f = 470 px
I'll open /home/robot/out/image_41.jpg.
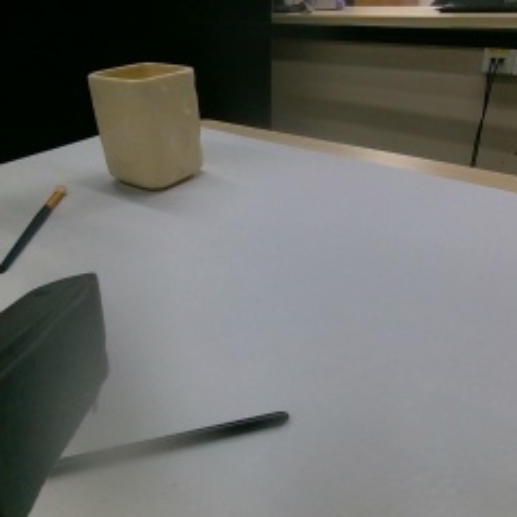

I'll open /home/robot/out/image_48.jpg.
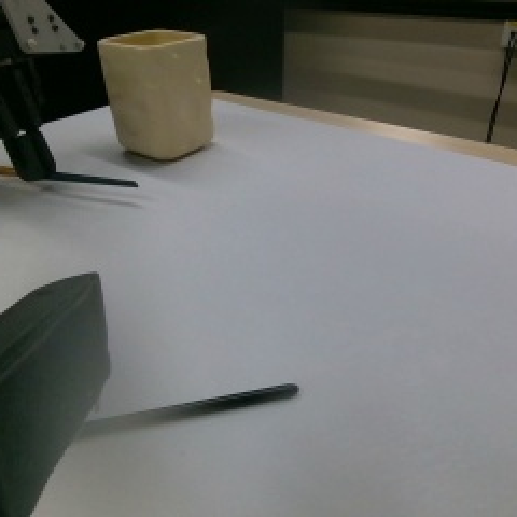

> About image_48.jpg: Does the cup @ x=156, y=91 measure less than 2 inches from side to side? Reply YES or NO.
NO.
